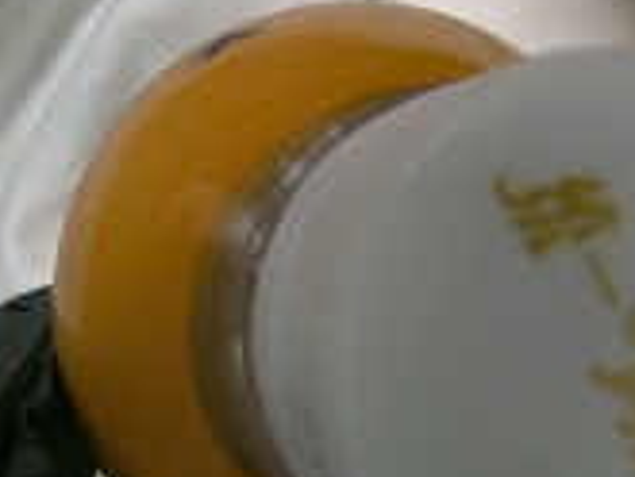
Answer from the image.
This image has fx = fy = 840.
Q1. Along the optical axis, what's the offset from the bottle at (178, 301) to the point at (36, 305) in millimetres?
A1. 21 mm.

Q2. So how far is the point at (155, 51) from the bottle at (178, 301)?
(A) 132 mm
(B) 230 mm
(C) 400 mm
A2. (A)

Q3. Quick one: depth of the point at (236, 113)?
(A) 79 mm
(B) 37 mm
(C) 54 mm
(D) 26 mm
A3. (A)

Q4. Estimate the distance from the camera to the point at (186, 309).
(A) 77 mm
(B) 168 mm
A4. (A)

Q5. Along the viewing direction, how far away is the point at (205, 186)?
(A) 77 mm
(B) 36 mm
(C) 8 mm
(D) 17 mm
A5. (A)

Q6. How far from the camera would you say the point at (263, 136) is?
(A) 297 mm
(B) 190 mm
(C) 78 mm
(D) 122 mm
A6. (C)

Q7. How far does the point at (155, 51) lie from the point of view of this shot?
(A) 196 mm
(B) 658 mm
(C) 294 mm
(D) 440 mm
A7. (A)

